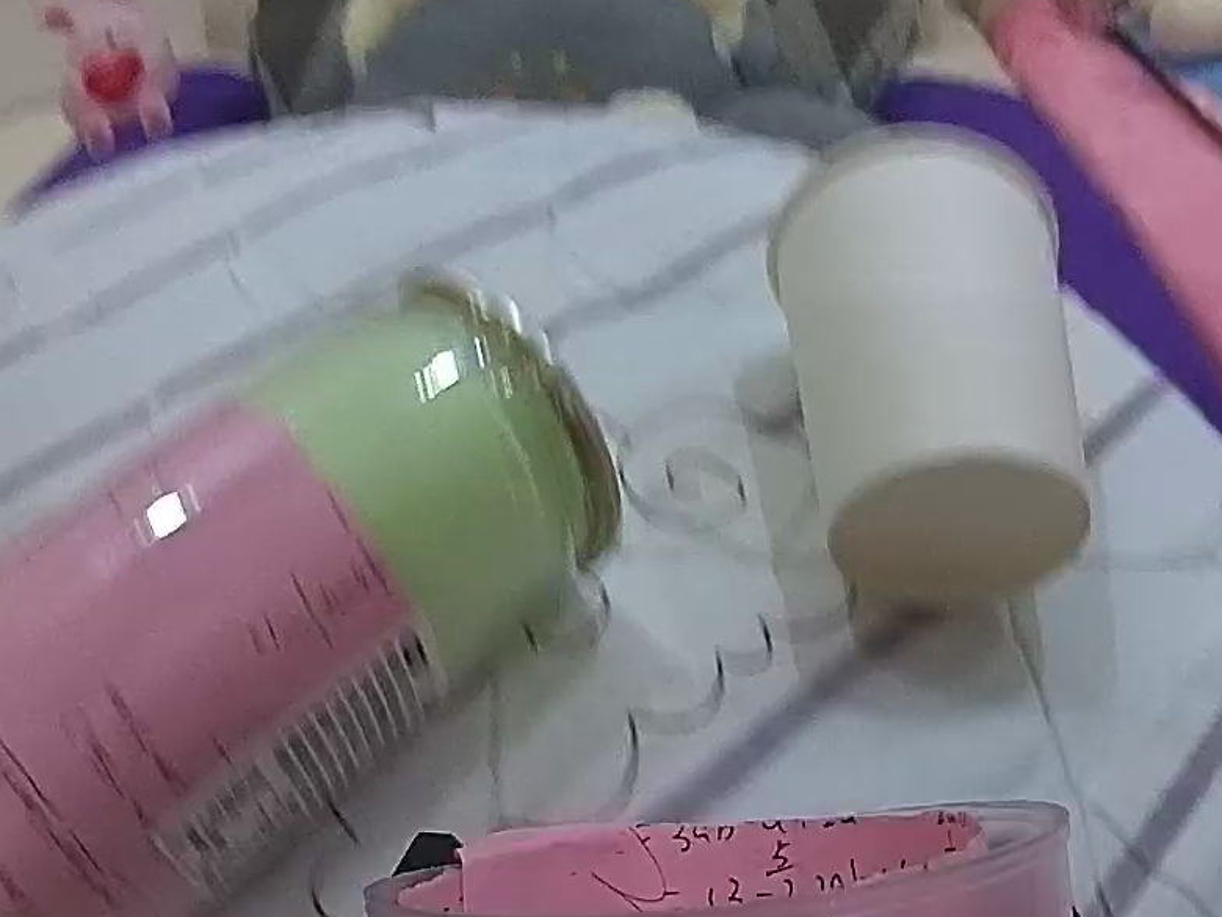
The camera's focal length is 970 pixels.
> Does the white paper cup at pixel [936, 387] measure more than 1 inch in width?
Yes
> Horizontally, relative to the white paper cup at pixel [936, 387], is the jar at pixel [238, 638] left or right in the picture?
left
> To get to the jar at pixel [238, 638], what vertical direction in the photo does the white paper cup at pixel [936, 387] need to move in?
down
